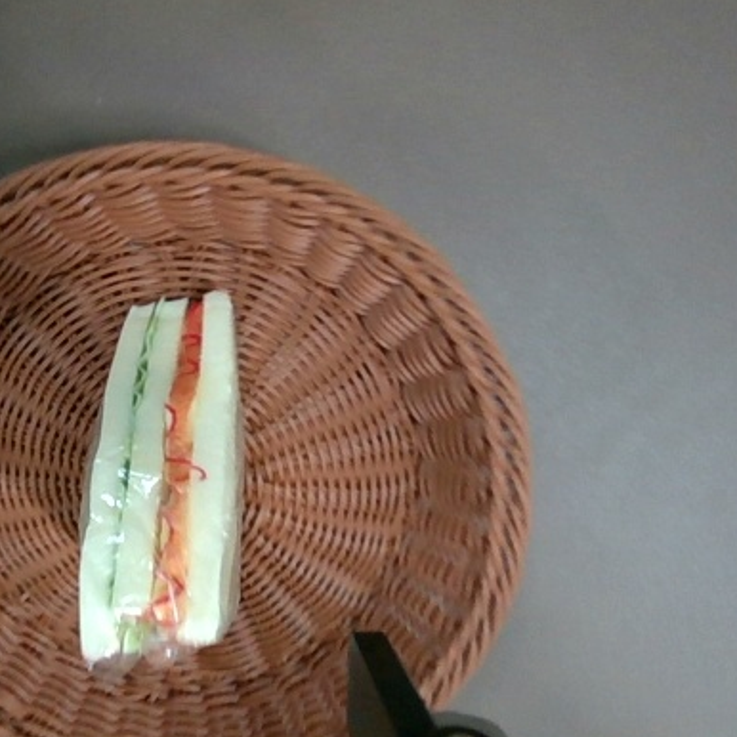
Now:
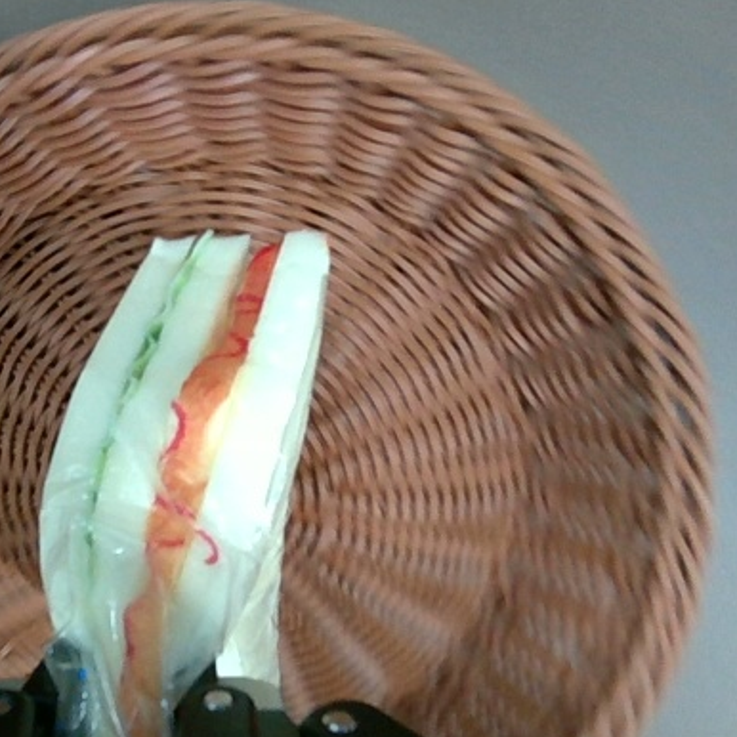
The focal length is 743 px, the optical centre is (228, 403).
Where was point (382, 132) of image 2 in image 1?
[299, 228]
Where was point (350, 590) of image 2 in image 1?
[283, 557]
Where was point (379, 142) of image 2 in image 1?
[298, 234]
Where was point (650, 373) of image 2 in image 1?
[483, 404]
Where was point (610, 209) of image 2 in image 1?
[454, 289]
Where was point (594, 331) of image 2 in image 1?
[450, 372]
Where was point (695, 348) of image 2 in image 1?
[512, 383]
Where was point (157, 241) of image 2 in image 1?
[136, 307]
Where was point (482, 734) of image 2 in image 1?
hidden
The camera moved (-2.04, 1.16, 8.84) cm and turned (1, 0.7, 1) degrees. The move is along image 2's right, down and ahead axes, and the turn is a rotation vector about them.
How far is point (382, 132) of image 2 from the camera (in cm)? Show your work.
Match in image 1: (299, 228)
Lens distortion: small
Without the rotation = (299, 228) rotated by (-1, -0.7, -1) degrees = (287, 241)
Disparity in y = 241 - 132 = 109 px
Pixels from centre = 241 - 403 = -162 px
Depth = (focal length * move down - pixels from centre * move ahead) / disparity = (743 * 1.16 - (-162) * 8.84) / 109 = (861.88 - (-1432.08)) / 109 = 2293.96 / 109 = 21.0 cm
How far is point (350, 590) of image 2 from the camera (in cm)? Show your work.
Match in image 1: (283, 557)
Lens distortion: small
Without the rotation = (283, 557) rotated by (-1, -0.7, -1) degrees = (277, 570)
Disparity in x = 277 - 350 = -73 px
Pixels from centre = 277 - 228 = 49 px
Depth = (focal length * move right - pixels from centre * move ahead) / disparity = (743 * (-2.04) - 49 * 8.84) / (-73) = (-1515.72 - 433.16) / (-73) = -1948.88 / (-73) = 26.7 cm
